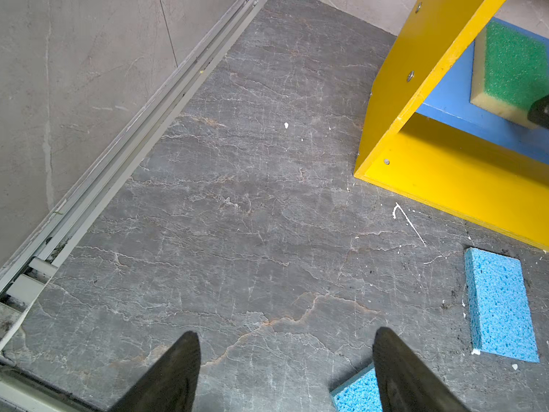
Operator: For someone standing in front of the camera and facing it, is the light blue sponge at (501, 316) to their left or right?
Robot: Left
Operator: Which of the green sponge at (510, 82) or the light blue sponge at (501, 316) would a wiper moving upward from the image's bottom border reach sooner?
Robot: The light blue sponge
